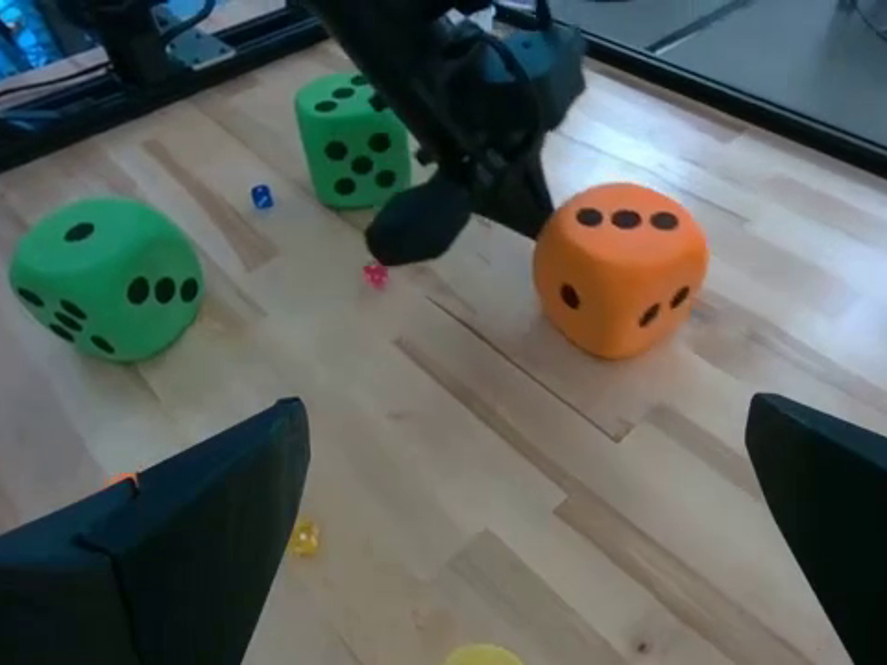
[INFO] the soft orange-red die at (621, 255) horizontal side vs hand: right
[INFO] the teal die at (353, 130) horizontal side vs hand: left
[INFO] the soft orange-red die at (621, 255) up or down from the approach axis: down
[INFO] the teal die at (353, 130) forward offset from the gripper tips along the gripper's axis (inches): 15
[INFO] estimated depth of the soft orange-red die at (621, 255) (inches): 13
